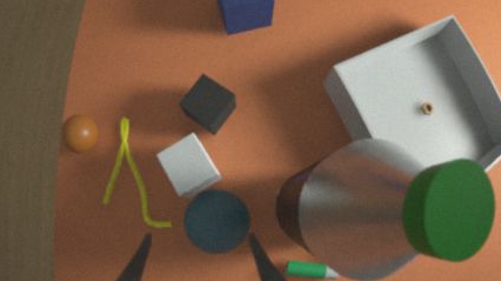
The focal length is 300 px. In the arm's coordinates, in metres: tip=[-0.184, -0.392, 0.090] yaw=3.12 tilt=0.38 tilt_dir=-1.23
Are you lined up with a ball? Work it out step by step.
Ball: at (216, 221)
Spot straight below the gripper: (216, 224)
Error right in the picture ≈ 0.000 m
Error up in the picture ≈ 0.002 m
Picture right, in the arm's axes = (cos(yaw), sin(yaw)) = (cos(3.12), sin(3.12)) = (-1.000, 0.022)
Picture up, in the arm's axes = (-sin(yaw), cos(yaw)) = (-0.022, -1.000)
Move = error right · picture right + error up · picture up = 0.000 · (-1.000, 0.022) + 0.002 · (-0.022, -1.000) = (0.000, -0.002) m
New position = tip + move = (-0.184, -0.392) + (0.000, -0.002) = (-0.184, -0.394) m
Length of the move = √(0.000² + (-0.002)²) = 0.002 m
Lined up (within 0.02 m)? 0.002 < 0.02, so yes
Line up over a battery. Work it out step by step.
Battery: at (309, 271)
Spot straight below the gripper: (216, 224)
Error right in the picture ≈ 0.080 m
Error up in the picture ≈ -0.051 m
Picture right, in the arm's axes = (cos(yaw), sin(yaw)) = (cos(3.12), sin(3.12)) = (-1.000, 0.022)
Picture up, in the arm's axes = (-sin(yaw), cos(yaw)) = (-0.022, -1.000)
Move = error right · picture right + error up · picture up = 0.080 · (-1.000, 0.022) + (-0.051) · (-0.022, -1.000) = (-0.079, 0.053) m
New position = tip + move = (-0.184, -0.392) + (-0.079, 0.053) = (-0.263, -0.339) m
Length of the move = √((-0.079)² + 0.053²) = 0.095 m
Lined up before the move (within 0.02 m)? 0.095 ≥ 0.02, so no
